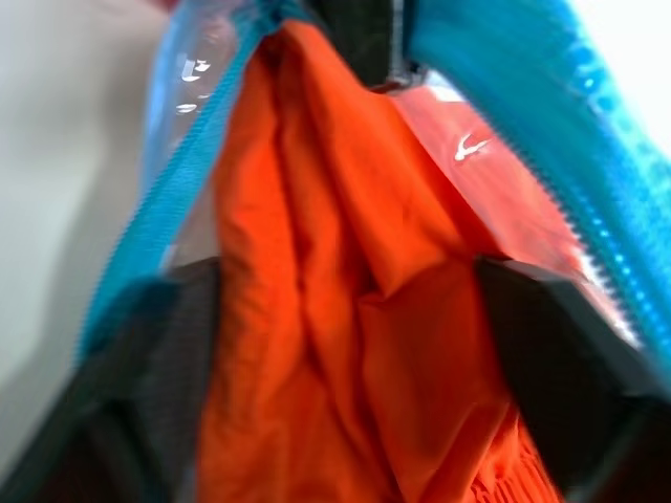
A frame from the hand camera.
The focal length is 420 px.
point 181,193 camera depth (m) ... 0.090
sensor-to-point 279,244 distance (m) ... 0.094
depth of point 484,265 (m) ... 0.095
